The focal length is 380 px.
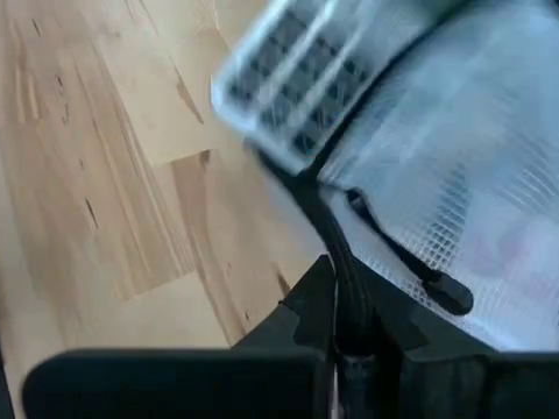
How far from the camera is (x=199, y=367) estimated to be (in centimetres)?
3.4

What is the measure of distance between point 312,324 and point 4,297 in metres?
0.197

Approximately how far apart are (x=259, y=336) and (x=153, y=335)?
157mm

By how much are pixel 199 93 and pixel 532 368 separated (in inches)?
10.54

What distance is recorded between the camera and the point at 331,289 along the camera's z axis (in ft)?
0.266

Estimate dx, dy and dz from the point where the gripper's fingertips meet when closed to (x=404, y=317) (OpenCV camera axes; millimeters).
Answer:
(4, 1, -41)

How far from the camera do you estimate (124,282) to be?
0.209m

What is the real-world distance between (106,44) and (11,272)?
0.168m

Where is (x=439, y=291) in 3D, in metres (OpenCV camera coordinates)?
(0.086, 0.044, 0.197)

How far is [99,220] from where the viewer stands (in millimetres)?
221

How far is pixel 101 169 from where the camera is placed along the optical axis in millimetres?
235

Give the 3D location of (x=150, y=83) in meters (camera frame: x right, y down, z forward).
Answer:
(-0.089, -0.088, 0.268)

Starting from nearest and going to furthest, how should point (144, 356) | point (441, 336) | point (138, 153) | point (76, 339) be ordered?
point (144, 356) → point (441, 336) → point (76, 339) → point (138, 153)

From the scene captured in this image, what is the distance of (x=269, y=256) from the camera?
0.740 feet

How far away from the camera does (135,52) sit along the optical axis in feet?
0.909

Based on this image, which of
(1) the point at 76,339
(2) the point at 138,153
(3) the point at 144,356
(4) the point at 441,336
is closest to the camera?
(3) the point at 144,356

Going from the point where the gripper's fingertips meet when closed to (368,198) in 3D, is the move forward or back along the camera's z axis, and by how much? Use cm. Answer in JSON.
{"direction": "forward", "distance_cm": 10.3}

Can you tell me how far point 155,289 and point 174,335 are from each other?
27 mm

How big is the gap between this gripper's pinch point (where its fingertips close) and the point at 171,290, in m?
0.130

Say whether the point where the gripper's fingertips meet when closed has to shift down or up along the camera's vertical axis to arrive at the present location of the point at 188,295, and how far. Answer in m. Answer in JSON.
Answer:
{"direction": "down", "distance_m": 0.028}

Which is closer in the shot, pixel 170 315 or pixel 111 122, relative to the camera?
pixel 170 315

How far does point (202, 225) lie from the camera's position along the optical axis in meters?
0.229

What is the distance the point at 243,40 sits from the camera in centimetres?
29.9

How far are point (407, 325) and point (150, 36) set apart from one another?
292 millimetres

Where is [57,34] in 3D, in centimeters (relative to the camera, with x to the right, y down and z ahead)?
(-15.5, -12.3, 27.4)

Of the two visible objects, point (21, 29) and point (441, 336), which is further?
point (21, 29)

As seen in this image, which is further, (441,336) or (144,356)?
(441,336)
